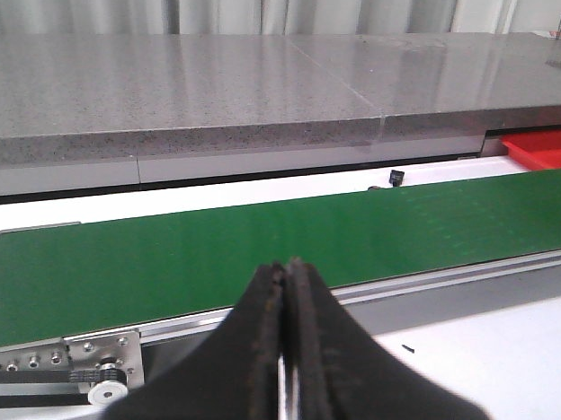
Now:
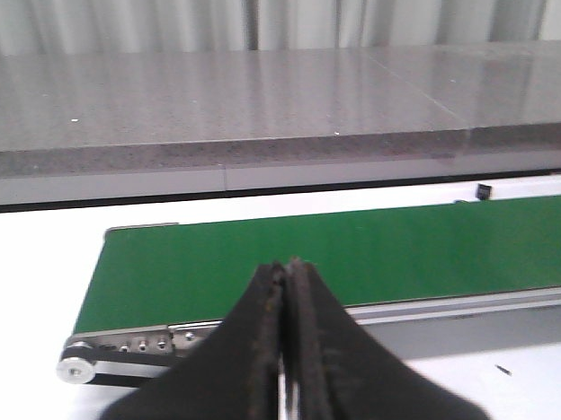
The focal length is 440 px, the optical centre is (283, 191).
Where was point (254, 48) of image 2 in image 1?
[175, 32]
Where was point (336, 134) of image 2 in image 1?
[256, 123]
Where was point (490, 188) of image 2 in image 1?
[402, 173]
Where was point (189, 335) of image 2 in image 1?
[87, 346]
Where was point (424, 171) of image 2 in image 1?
[344, 160]
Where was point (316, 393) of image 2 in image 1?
on the gripper
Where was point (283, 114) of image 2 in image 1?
[202, 102]
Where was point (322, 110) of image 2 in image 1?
[242, 99]
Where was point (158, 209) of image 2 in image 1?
[64, 205]
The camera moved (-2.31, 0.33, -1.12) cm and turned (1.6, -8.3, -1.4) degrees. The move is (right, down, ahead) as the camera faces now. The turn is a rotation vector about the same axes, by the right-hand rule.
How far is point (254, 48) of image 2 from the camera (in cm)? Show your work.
In image 1: (175, 32)
Lens distortion: small
With the camera's turn undone = (175, 32) rotated by (-1.6, 8.3, 1.4) degrees = (245, 48)
Disparity in x = 245 - 254 = -9 px, too small to triangulate
Depth by eye ≈ 117.7 cm
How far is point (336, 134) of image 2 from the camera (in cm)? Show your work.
In image 1: (256, 123)
Lens distortion: small
With the camera's turn undone = (256, 123) rotated by (-1.6, 8.3, 1.4) degrees = (321, 136)
Disparity in x = 321 - 336 = -15 px
Pixels from centre = 321 - 283 = 38 px
Depth = (focal length × move right - pixels from centre × move ahead) / disparity = (440 × (-2.31) - 38 × (-1.12)) / (-15) = (-1016.4 - (-42.56)) / (-15) = -973.84 / (-15) = 64.9 cm
